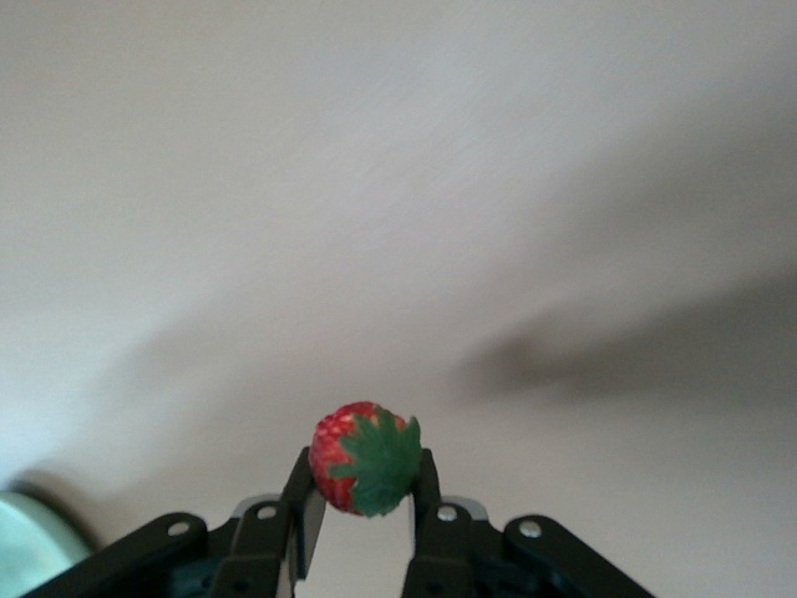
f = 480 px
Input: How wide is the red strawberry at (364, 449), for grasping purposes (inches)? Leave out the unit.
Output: 1.3
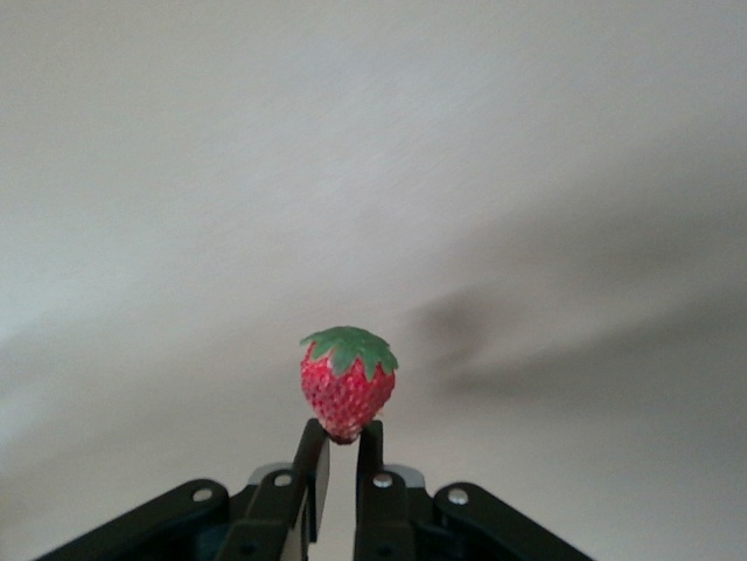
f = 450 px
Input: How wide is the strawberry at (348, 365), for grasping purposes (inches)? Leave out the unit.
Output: 1.2
